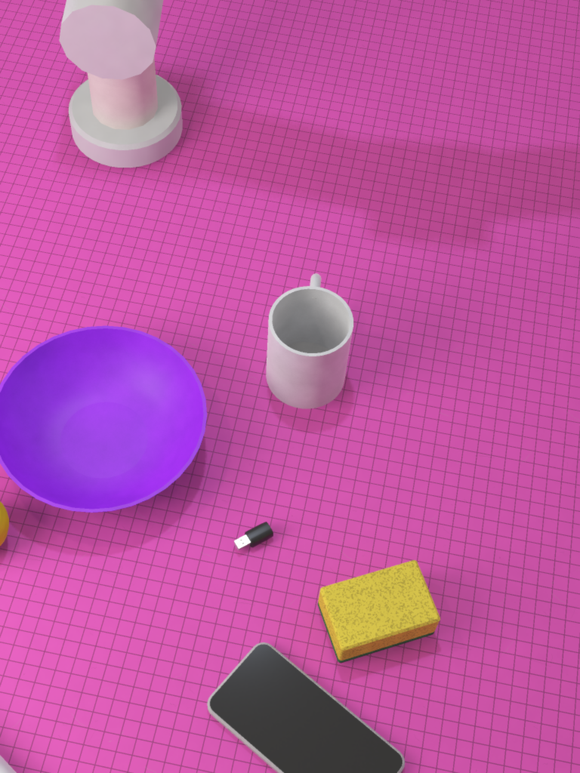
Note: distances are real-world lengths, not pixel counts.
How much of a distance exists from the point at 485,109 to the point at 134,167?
39.9cm

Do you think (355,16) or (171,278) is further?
(355,16)

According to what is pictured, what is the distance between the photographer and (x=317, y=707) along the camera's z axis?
0.921 meters

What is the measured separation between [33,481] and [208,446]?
0.525 ft

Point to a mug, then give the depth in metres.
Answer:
(308, 332), 1.094 metres

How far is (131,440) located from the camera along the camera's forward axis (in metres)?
1.044

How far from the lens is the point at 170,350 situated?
1044 millimetres

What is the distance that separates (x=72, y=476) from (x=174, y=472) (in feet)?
0.318

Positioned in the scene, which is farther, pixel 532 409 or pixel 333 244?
pixel 333 244

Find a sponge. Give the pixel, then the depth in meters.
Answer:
[377,611], 0.936 meters

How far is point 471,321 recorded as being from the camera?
113.5cm

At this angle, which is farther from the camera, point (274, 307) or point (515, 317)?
point (515, 317)

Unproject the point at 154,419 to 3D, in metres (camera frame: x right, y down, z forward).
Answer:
(-0.125, 0.030, 1.055)

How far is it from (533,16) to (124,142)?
1.744ft

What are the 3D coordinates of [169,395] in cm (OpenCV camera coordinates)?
(-11.1, 0.9, 105.4)

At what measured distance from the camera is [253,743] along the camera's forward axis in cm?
90.4

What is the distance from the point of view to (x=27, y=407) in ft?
3.406

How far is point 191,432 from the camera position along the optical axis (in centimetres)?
102.2

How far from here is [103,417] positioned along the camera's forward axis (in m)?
1.056
